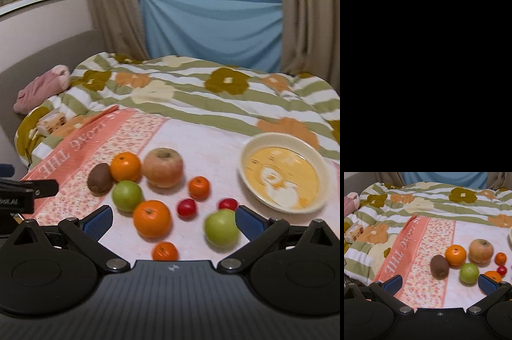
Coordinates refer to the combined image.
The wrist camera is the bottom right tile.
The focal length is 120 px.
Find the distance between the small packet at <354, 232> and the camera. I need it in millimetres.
612mm
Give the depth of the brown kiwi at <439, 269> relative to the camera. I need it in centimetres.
29.0cm
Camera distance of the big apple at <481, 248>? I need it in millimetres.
296mm
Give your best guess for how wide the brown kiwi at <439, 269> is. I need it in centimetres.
4.9cm
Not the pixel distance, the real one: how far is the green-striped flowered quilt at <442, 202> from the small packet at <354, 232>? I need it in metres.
0.725m
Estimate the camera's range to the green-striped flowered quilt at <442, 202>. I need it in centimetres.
93.9cm
